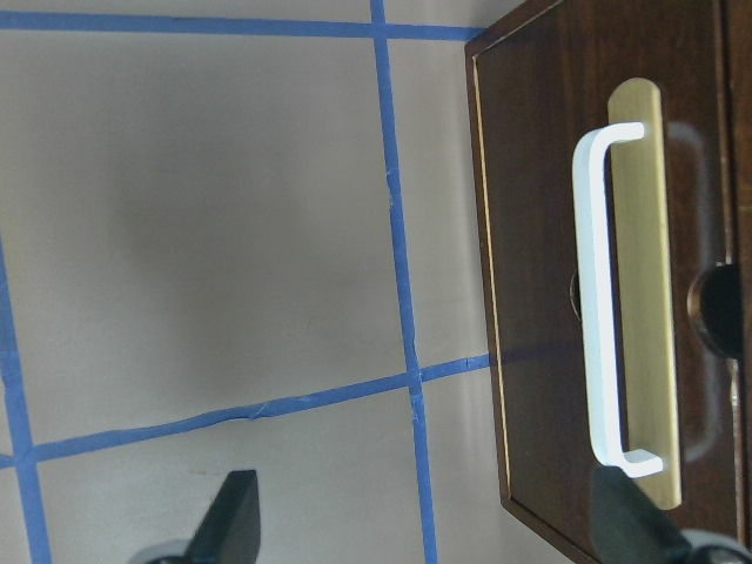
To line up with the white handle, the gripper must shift right.
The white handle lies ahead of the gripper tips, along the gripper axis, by 93 millimeters.
